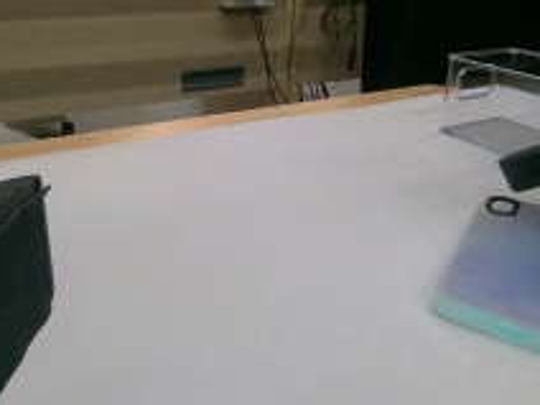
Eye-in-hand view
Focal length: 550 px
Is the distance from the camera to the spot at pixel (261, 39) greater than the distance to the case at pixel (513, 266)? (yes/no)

yes

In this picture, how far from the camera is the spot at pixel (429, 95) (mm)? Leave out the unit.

658

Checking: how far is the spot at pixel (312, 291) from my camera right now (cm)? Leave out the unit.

28.8

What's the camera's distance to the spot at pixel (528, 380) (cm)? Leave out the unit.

23.9

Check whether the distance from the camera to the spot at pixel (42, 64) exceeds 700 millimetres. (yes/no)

yes

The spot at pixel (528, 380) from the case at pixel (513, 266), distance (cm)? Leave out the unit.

9.1

